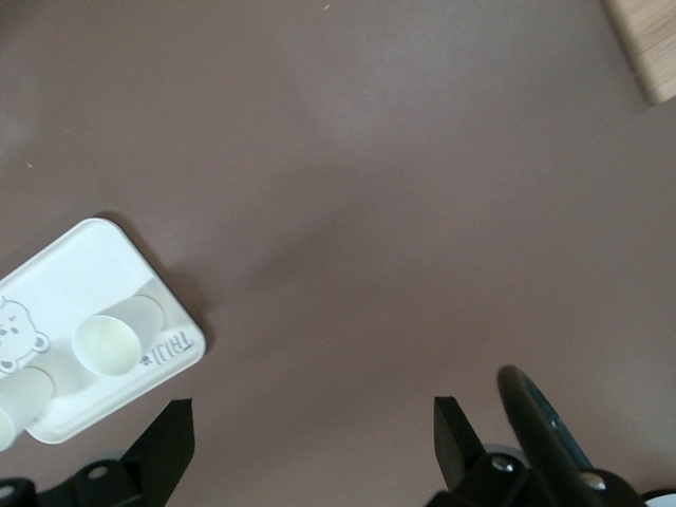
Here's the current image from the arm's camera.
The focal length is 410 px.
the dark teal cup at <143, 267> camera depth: No dark teal cup in view.
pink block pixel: Not found.
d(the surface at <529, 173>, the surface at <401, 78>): 17 centimeters.
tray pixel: <73, 265>
